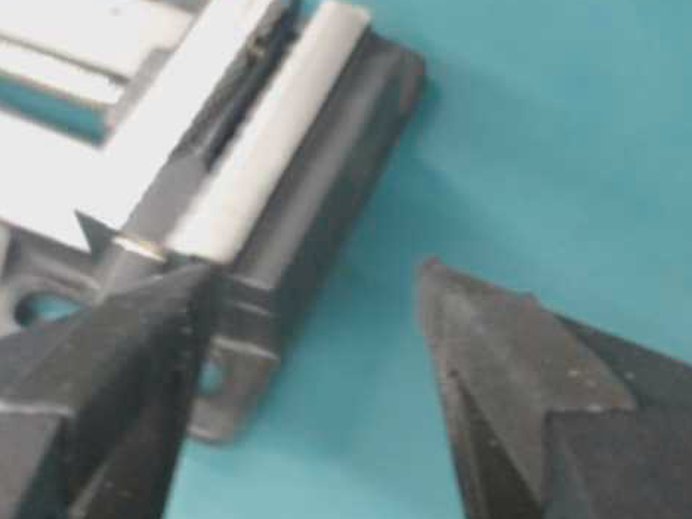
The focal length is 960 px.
camera depth of the point at (x=447, y=506):
30.2 centimetres
the point at (x=274, y=55)/the point at (x=559, y=259) farther from lens:
the point at (x=559, y=259)
the point at (x=204, y=203) depth estimate:
27.4 centimetres
the point at (x=231, y=414) distance to camera:
30.7 centimetres
